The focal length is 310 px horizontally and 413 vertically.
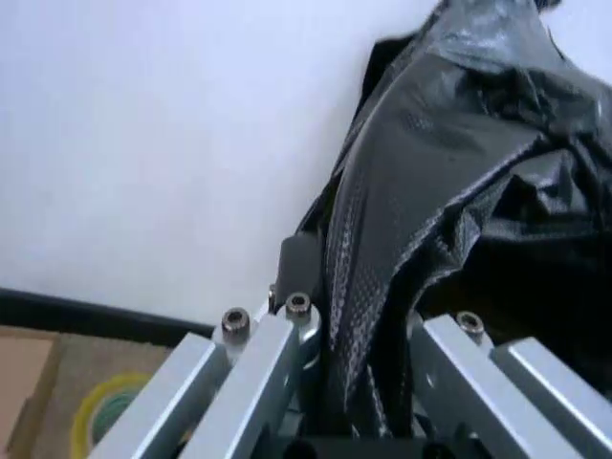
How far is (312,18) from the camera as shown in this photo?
0.374 meters

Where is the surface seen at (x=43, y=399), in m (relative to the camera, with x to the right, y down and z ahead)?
(-0.330, 0.160, 0.391)

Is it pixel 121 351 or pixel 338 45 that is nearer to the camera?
pixel 338 45

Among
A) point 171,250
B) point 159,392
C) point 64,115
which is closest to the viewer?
point 159,392

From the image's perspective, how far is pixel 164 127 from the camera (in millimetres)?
395

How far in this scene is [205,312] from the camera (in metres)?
0.527

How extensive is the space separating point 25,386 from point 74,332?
121mm

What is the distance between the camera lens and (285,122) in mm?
419

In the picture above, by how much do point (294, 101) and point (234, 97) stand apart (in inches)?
3.02

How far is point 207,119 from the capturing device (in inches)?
15.73

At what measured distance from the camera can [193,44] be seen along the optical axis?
1.192 feet

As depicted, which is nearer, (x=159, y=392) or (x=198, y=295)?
(x=159, y=392)

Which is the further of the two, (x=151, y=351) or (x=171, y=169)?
(x=151, y=351)

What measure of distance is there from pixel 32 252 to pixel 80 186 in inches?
4.38

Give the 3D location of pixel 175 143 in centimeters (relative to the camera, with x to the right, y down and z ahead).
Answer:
(-16.7, -8.6, 40.5)

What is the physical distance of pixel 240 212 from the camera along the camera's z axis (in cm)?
46.3

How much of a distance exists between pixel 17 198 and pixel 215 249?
254mm

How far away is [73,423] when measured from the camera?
16.22 inches

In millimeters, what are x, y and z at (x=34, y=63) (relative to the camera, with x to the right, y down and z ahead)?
(-299, -140, 343)

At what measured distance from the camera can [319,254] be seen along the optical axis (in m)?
0.114

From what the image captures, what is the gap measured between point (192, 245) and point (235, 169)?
0.377 feet

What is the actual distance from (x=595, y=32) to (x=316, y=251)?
1.881 ft

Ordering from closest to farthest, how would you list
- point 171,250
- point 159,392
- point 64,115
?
point 159,392 < point 64,115 < point 171,250
